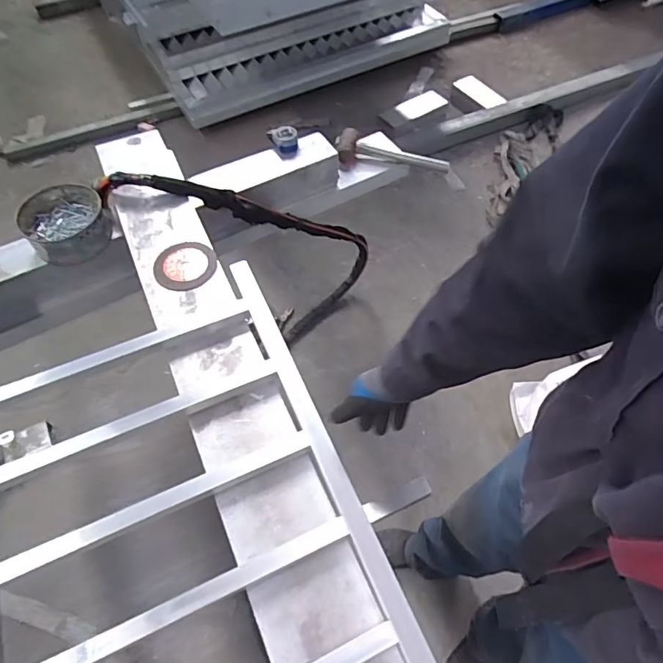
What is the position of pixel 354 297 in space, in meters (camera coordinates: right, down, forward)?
(0.080, -0.119, 1.746)

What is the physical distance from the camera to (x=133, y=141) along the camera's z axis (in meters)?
1.178

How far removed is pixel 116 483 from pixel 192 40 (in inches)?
84.87

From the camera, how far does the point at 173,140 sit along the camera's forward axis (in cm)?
231.6

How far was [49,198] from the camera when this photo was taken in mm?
1062

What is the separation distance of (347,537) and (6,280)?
2.829ft

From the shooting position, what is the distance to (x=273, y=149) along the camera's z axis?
47.98 inches

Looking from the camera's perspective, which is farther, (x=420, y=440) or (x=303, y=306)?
(x=303, y=306)

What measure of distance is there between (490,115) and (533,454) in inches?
84.20

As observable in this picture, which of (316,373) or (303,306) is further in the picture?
(303,306)

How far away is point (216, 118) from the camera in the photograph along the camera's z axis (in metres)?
2.499

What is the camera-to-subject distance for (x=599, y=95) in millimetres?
2398

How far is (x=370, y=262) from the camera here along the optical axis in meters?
1.802

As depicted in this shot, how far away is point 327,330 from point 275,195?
56.4 cm

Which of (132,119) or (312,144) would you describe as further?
(132,119)

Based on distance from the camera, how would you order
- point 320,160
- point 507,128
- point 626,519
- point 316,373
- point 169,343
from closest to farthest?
1. point 626,519
2. point 169,343
3. point 320,160
4. point 316,373
5. point 507,128

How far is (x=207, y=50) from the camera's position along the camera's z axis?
249.0 centimetres

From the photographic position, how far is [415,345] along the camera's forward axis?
0.560m

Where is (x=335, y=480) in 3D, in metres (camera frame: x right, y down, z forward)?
(0.005, 0.207, 0.685)

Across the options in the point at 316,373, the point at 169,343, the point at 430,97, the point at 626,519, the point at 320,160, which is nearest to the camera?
the point at 626,519

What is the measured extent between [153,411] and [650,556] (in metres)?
0.658

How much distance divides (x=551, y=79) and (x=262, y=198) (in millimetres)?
1890

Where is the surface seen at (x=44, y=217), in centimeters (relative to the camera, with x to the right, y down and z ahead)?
(-61.1, -24.2, 104.3)
